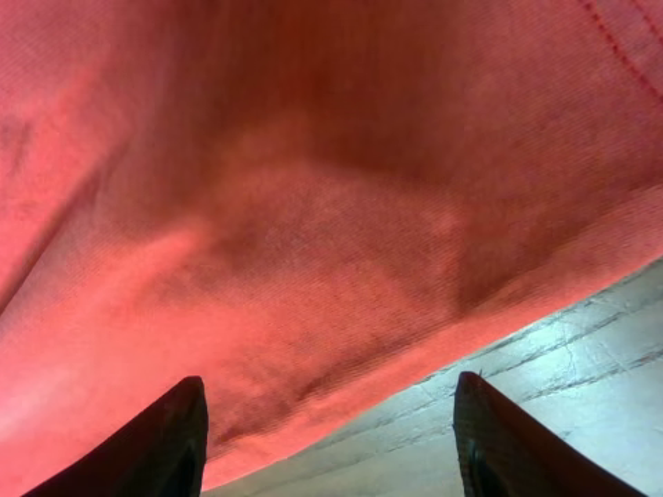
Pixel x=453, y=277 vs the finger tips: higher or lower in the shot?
In the shot, pixel x=453, y=277 appears higher than the finger tips.

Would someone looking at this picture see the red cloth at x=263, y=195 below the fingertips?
No.

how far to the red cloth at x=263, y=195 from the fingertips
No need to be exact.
6 centimetres from the fingertips.

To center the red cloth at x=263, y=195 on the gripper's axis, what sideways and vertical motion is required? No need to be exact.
You'd move 2 centimetres to the left and 3 centimetres up.

